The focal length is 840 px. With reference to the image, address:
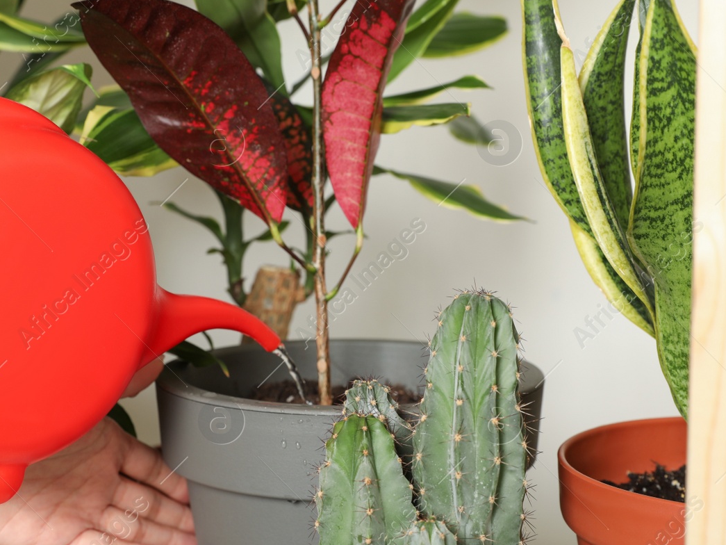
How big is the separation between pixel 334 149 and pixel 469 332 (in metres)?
0.22

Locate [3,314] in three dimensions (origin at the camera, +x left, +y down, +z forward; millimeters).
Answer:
(195, 23, 458)

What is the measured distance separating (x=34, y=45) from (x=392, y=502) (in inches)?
19.2

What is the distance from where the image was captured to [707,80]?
1.15 ft

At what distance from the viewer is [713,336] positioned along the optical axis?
0.35 m

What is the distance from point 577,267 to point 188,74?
57 centimetres

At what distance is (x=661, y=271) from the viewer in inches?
19.6

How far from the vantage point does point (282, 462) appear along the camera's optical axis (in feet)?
1.89

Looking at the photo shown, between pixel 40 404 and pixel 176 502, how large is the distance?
29cm

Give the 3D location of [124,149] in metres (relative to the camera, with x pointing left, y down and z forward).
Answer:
(0.20, -0.10, 0.72)

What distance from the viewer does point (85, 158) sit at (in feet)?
1.64

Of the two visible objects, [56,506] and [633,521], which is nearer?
[633,521]

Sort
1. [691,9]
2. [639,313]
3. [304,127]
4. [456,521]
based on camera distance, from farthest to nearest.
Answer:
[691,9]
[304,127]
[639,313]
[456,521]

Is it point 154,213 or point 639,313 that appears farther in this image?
point 154,213

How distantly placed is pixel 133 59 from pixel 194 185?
0.48m

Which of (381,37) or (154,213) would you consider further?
(154,213)

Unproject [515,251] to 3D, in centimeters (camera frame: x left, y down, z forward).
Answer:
(-18, -3, 102)

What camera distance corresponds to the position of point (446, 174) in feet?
3.45

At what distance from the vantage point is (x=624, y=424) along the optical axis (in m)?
0.67

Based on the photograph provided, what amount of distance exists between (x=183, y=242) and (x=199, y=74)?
19.7 inches

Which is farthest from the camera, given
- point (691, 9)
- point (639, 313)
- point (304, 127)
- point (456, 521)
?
point (691, 9)

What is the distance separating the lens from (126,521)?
0.68m

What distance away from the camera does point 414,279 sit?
105 centimetres
